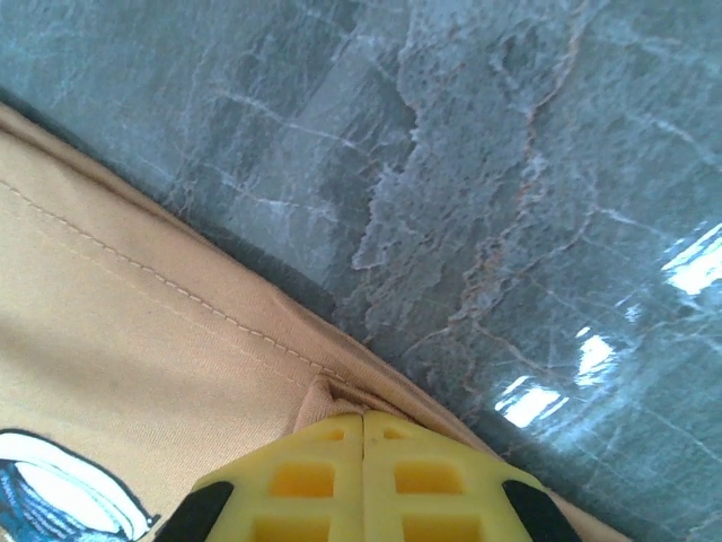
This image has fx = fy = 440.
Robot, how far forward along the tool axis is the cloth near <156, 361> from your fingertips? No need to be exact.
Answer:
Roughly 1 centimetre.
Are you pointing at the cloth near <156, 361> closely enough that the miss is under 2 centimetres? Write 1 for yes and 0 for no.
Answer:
0
